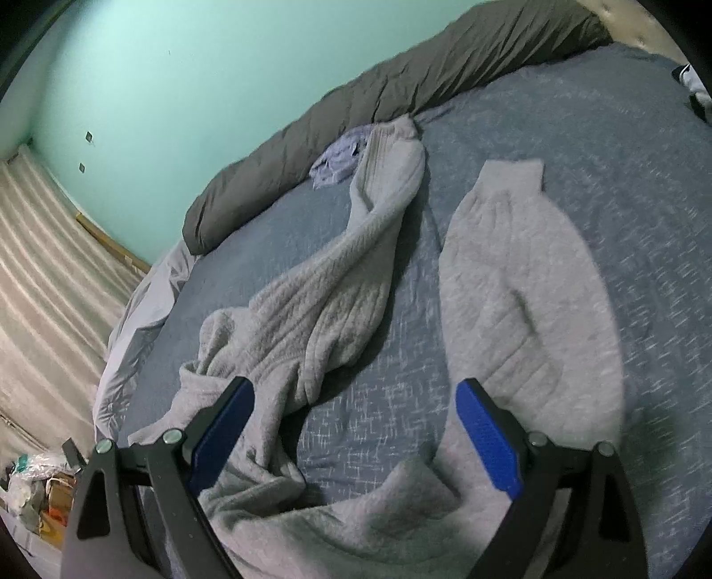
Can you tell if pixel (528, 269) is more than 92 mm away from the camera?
Yes
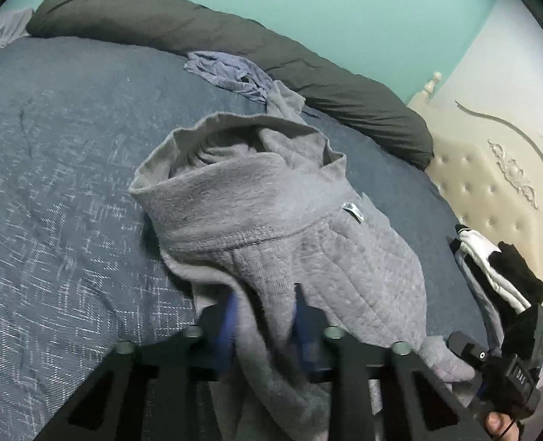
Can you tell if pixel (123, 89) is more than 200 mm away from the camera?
Yes
